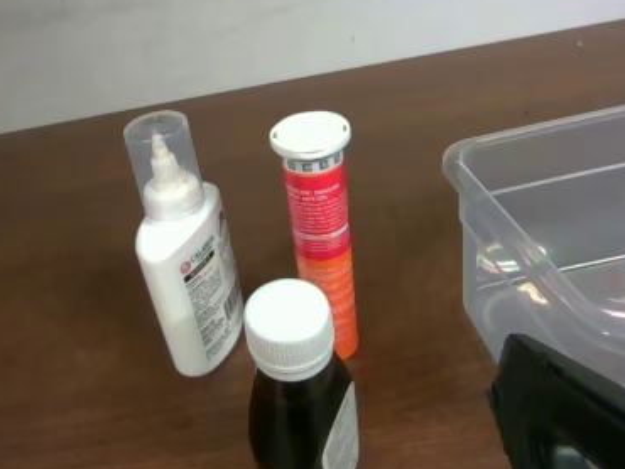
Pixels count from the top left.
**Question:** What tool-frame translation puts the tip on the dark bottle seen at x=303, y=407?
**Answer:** right: 2.4 centimeters, then down: 7.9 centimeters, then forward: 5.9 centimeters

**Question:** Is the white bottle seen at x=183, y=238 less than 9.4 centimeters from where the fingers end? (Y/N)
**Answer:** N

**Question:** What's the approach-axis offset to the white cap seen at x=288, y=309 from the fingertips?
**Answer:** about 7.4 centimeters

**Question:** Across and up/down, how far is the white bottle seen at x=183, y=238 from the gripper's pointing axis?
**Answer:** left: 2.3 centimeters, then down: 6.6 centimeters

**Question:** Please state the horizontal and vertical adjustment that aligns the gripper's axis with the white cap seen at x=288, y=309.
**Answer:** right: 1.8 centimeters, then down: 4.9 centimeters

